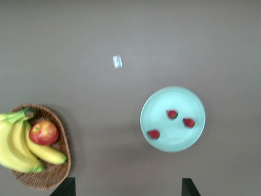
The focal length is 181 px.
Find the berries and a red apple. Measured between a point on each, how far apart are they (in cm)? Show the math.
Berries: pixel (154, 135), depth ~ 55.2 cm
Red apple: pixel (43, 133), depth ~ 51.7 cm
Difference across the image ~ 32.0 cm
Depth difference = 55.2 - 51.7 = 3.5 cm
Straight-line distance = sqrt(difference across the image**2 + depth difference**2) = sqrt(32.0**2 + 3.5**2) = 32.2 cm
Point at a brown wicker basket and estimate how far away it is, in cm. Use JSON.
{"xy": [60, 126], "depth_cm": 54.9}
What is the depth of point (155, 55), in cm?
54.5
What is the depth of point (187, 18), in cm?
52.8
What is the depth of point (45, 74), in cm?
55.8
